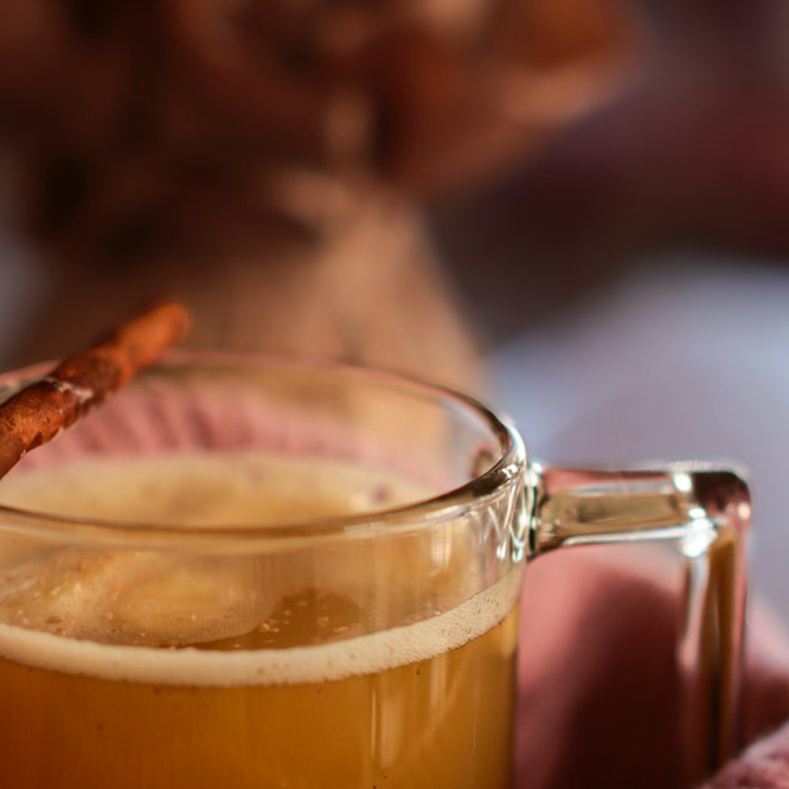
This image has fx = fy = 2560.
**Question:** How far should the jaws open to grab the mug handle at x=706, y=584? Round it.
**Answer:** 3 centimetres

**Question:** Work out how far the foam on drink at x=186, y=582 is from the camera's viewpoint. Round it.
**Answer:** 31 centimetres

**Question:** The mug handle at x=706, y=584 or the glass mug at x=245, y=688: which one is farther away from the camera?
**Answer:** the mug handle

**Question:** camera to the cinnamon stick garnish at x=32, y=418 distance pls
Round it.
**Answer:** 32 centimetres

